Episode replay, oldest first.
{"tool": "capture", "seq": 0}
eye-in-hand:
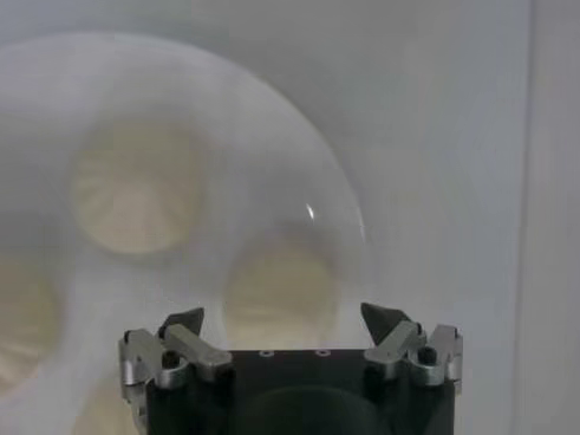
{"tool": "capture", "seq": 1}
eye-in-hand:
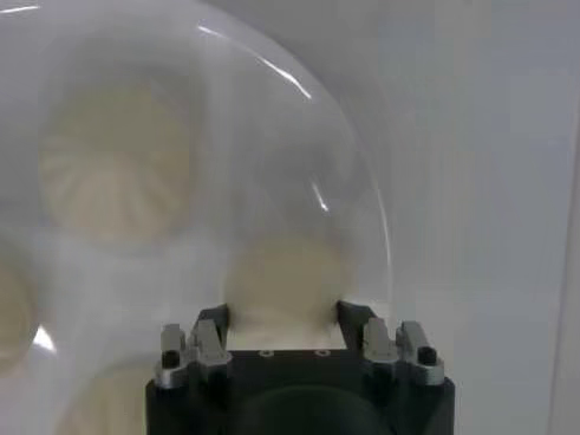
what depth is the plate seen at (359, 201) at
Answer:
24.4 centimeters
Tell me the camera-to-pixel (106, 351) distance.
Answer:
21.3 centimeters
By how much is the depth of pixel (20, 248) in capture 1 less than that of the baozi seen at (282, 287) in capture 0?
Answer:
8.1 centimeters
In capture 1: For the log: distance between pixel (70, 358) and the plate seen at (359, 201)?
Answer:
19.1 centimeters
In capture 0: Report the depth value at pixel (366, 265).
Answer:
28.7 centimeters
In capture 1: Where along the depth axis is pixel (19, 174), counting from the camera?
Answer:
19.3 centimeters
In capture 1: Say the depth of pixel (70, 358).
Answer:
20.7 centimeters
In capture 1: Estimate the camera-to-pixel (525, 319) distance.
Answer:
32.9 centimeters
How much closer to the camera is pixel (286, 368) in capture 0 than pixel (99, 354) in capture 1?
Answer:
5.7 centimeters
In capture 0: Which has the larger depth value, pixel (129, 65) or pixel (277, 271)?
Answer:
pixel (277, 271)
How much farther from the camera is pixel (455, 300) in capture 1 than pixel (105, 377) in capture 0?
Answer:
7.0 centimeters
